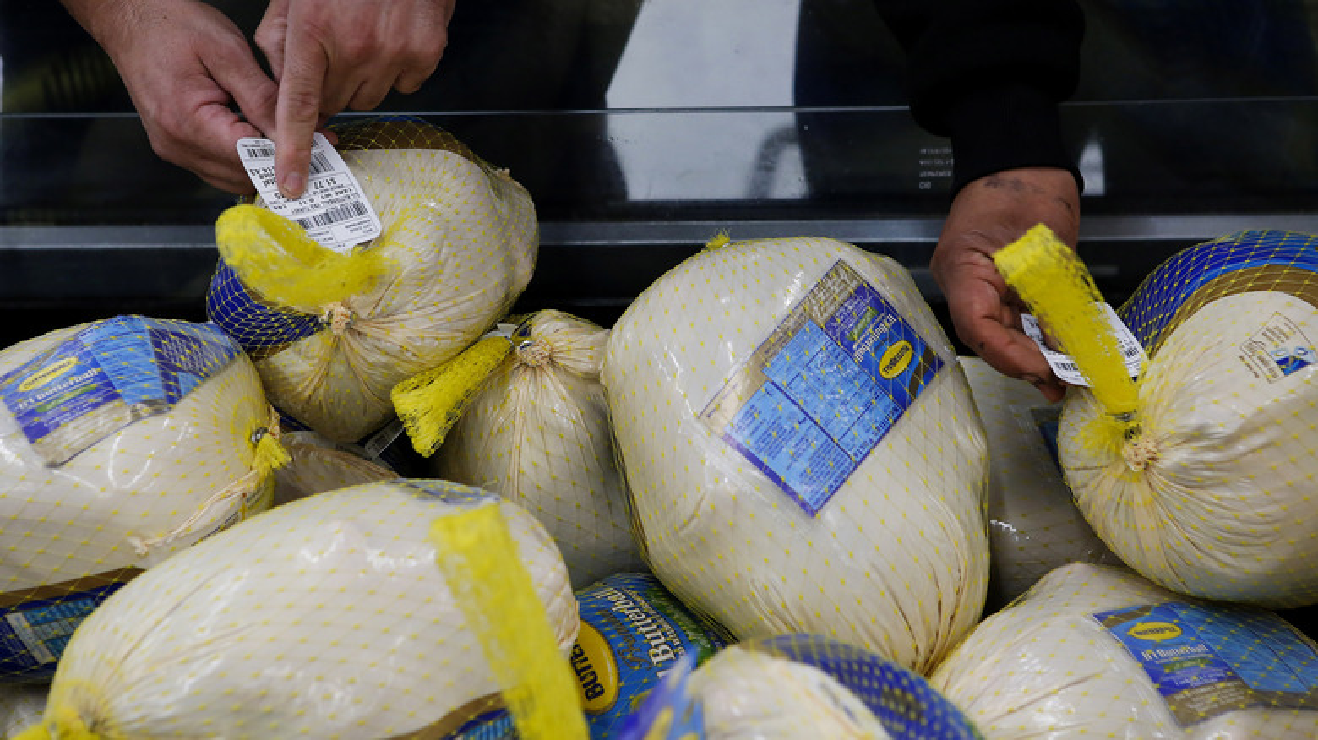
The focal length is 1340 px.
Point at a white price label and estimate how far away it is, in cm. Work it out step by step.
Pixel: (320, 198)
Opposite edges: (239, 141), (377, 235)
Size in pixels = sqrt((377 - 239)^2 + (235 - 141)^2) = 167 px
Physical size: about 11.3 cm
Distance from the camera = focal length * physical size / size in pixels = 1340 * 11.3 / 167 = 90.7 cm
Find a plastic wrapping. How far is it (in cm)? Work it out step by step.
Pixel: (805, 446)
Opposite edges: (683, 264), (936, 659)
Size in pixels = sqrt((936 - 683)^2 + (659 - 264)^2) = 469 px
Physical size: about 30.0 cm
Distance from the camera = focal length * physical size / size in pixels = 1340 * 30.0 / 469 = 85.7 cm
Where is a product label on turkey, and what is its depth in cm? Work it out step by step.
Pixel: (825, 387)
Opposite edges: (761, 468), (889, 306)
Size in pixels = sqrt((889 - 761)^2 + (468 - 306)^2) = 206 px
Physical size: about 13.2 cm
Distance from the camera = focal length * physical size / size in pixels = 1340 * 13.2 / 206 = 85.9 cm
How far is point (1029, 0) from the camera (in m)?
1.06
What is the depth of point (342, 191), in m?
0.91
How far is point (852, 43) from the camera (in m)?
1.32
